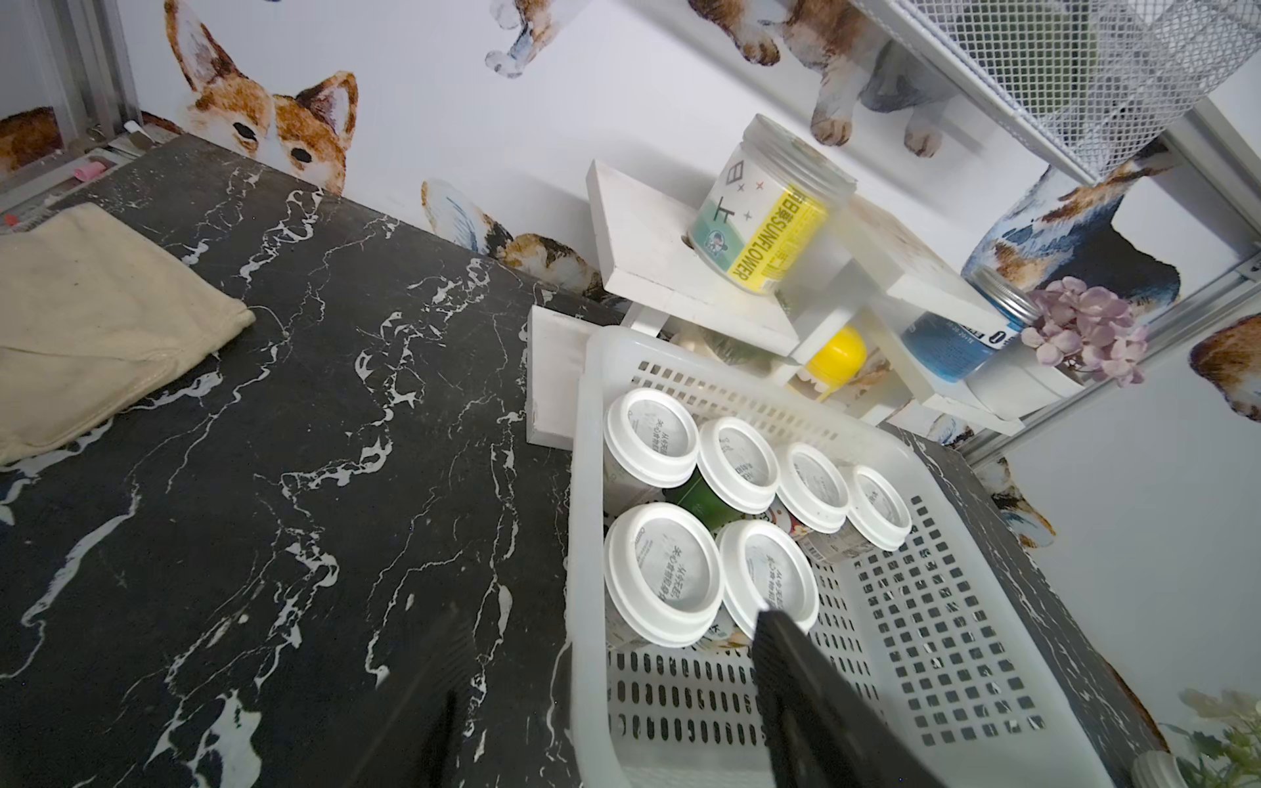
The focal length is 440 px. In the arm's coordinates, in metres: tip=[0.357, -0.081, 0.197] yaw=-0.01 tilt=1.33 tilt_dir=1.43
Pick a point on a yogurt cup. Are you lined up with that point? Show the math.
Yogurt cup: pixel (663, 567)
Where the gripper would land, going straight down: (438, 776)
Error right in the image: about 0.080 m
Error up in the image: about 0.077 m
Image right, in the arm's axes = (cos(yaw), sin(yaw)) = (cos(-0.01), sin(-0.01)) = (1.000, -0.010)
Image up, in the arm's axes = (-sin(yaw), cos(yaw)) = (0.010, 1.000)
Move = error right * image right + error up * image up = 0.080 * (1.000, -0.010) + 0.077 * (0.010, 1.000) = (0.081, 0.076) m
Goal = tip + move = (0.357, -0.081) + (0.081, 0.076) = (0.438, -0.005) m
Distance to move = sqrt(0.081^2 + 0.076^2) = 0.111 m
Lined up (within 0.02 m)? 0.111 >= 0.02, so no
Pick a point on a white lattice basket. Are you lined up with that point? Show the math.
White lattice basket: pixel (921, 633)
Where the gripper would land, going straight down: (438, 776)
Error right in the image: about 0.347 m
Error up in the image: about 0.097 m
Image right, in the arm's axes = (cos(yaw), sin(yaw)) = (cos(-0.01), sin(-0.01)) = (1.000, -0.010)
Image up, in the arm's axes = (-sin(yaw), cos(yaw)) = (0.010, 1.000)
Move = error right * image right + error up * image up = 0.347 * (1.000, -0.010) + 0.097 * (0.010, 1.000) = (0.348, 0.094) m
Goal = tip + move = (0.357, -0.081) + (0.348, 0.094) = (0.705, 0.013) m
Distance to move = sqrt(0.348^2 + 0.094^2) = 0.360 m
Lined up (within 0.02 m)? 0.360 >= 0.02, so no
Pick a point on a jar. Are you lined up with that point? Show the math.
Jar: pixel (777, 190)
Where the gripper would land, going straight down: (438, 776)
Error right in the image: about 0.094 m
Error up in the image: about 0.250 m
Image right, in the arm's axes = (cos(yaw), sin(yaw)) = (cos(-0.01), sin(-0.01)) = (1.000, -0.010)
Image up, in the arm's axes = (-sin(yaw), cos(yaw)) = (0.010, 1.000)
Move = error right * image right + error up * image up = 0.094 * (1.000, -0.010) + 0.250 * (0.010, 1.000) = (0.097, 0.249) m
Goal = tip + move = (0.357, -0.081) + (0.097, 0.249) = (0.454, 0.168) m
Distance to move = sqrt(0.097^2 + 0.249^2) = 0.267 m
Lined up (within 0.02 m)? 0.267 >= 0.02, so no
